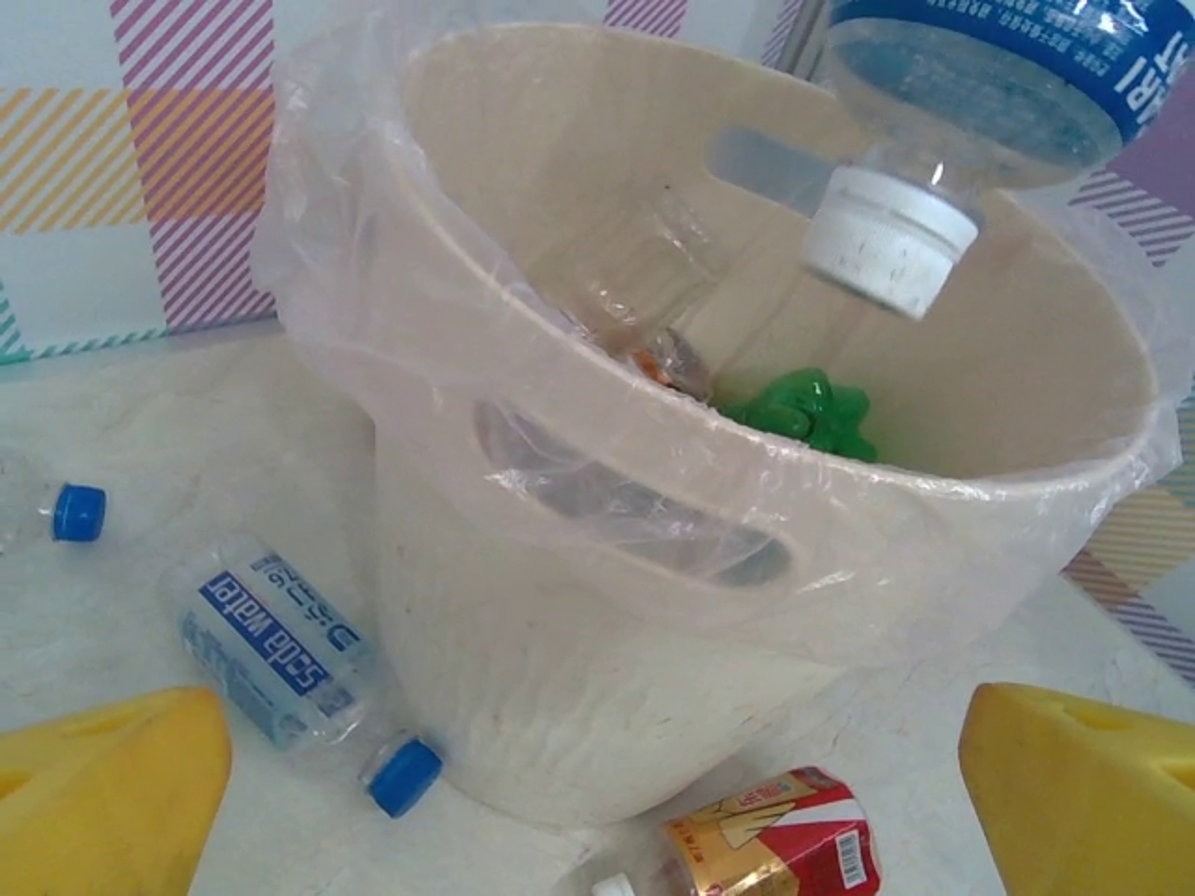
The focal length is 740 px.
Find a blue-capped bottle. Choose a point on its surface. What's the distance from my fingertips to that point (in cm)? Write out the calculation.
Where the fingertips would meet: pixel (593, 727), depth ≈ 9.3 cm
Blue-capped bottle: pixel (295, 667), depth ≈ 33.5 cm
Forward = object depth − fingertip depth = 33.5 − 9.3 = 24.2 cm
Right of the fingertips ≈ -13.5 cm
Down from the fingertips ≈ 6.5 cm
Distance = √(forward² + right² + down²) = √(24.2² + (-13.5)² + 6.5²) = 28.5 cm
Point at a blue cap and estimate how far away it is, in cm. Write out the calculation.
Location: (81, 504)
Edges: (75, 542), (83, 486)
Apparent size = √((83 − 75)² + (542 − 486)²) = 57 px
True size ≈ 3.0 cm
Depth = focal length × true size ÷ apparent size = 740 × 3.0 ÷ 57 = 38.9 cm
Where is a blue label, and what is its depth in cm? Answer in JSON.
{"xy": [230, 598], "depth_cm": 34.8}
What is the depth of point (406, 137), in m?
0.182
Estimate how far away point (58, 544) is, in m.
0.401
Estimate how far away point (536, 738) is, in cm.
28.8
